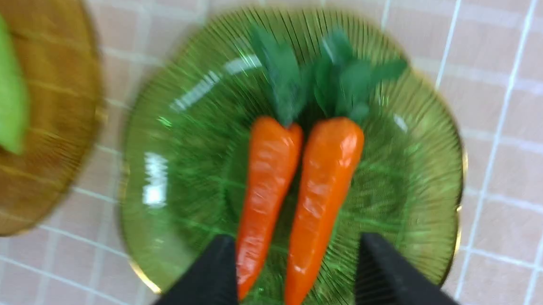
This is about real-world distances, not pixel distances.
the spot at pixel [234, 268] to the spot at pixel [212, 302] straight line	0.8 inches.
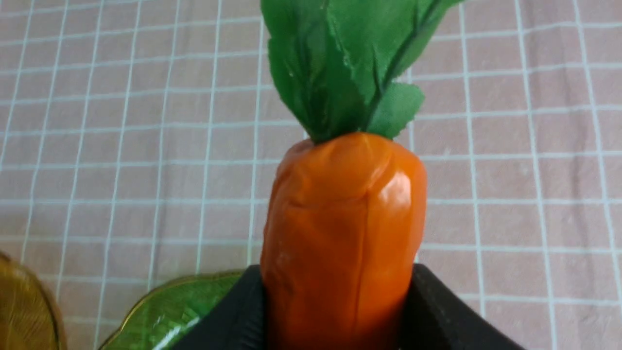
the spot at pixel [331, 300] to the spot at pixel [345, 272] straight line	0.3 inches.
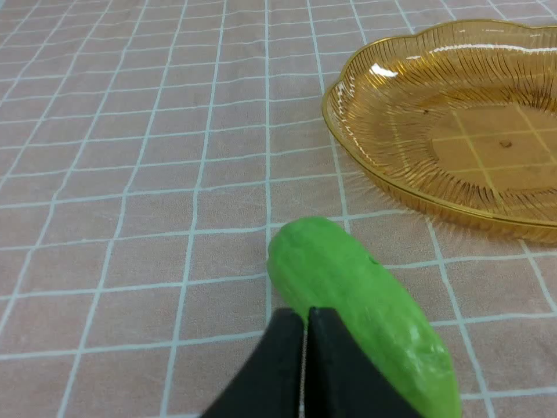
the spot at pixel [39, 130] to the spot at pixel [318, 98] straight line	9.0 inches.
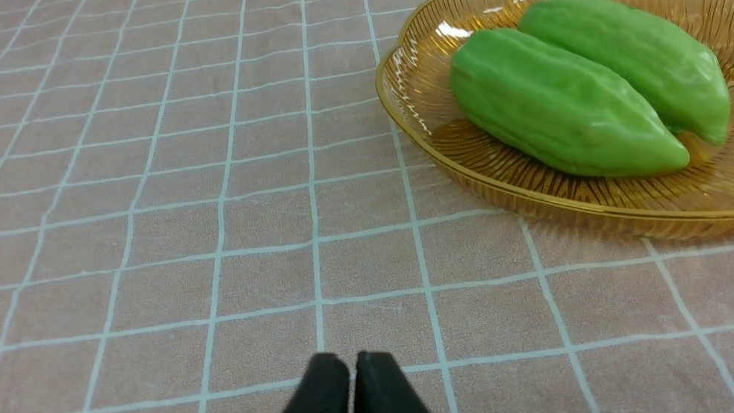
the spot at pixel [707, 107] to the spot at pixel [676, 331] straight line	4.7 inches.
